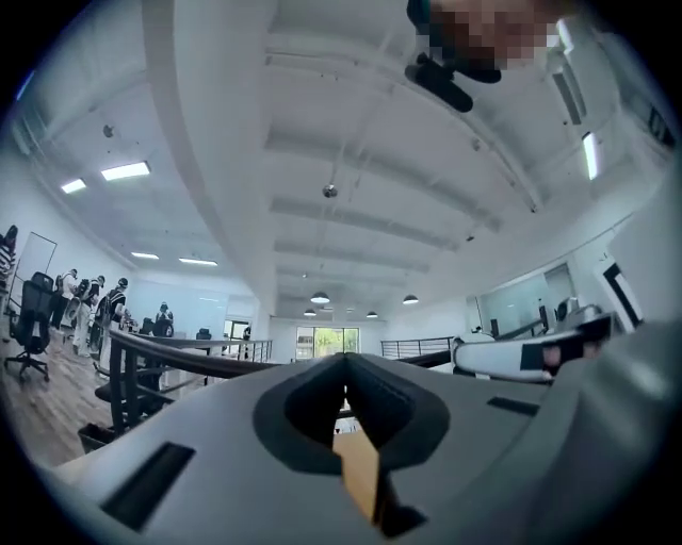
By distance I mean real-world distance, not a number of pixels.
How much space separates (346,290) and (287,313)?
8.306 ft

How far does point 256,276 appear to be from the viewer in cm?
321.4

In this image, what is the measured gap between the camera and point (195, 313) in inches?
144.69

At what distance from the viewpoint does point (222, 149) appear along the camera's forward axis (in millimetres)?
1000

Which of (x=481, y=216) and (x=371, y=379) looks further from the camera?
(x=481, y=216)

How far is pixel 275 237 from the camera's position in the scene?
4093 millimetres

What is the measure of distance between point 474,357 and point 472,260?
17.017ft

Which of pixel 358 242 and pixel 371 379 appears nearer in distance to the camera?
pixel 371 379

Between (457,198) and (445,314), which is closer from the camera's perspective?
(457,198)

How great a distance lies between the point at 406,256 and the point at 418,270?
902mm

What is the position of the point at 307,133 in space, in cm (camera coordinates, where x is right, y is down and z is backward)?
(-46.4, -195.5, -182.1)

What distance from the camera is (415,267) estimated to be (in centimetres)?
536.4

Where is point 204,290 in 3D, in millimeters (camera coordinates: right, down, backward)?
(-4180, 546, -4051)

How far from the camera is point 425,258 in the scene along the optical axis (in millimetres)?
5024

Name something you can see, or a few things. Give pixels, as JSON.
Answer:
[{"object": "railing", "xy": [172, 357]}]

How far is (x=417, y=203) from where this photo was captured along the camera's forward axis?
9.723ft

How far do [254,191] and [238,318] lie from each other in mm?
3916

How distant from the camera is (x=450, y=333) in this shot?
4534 millimetres
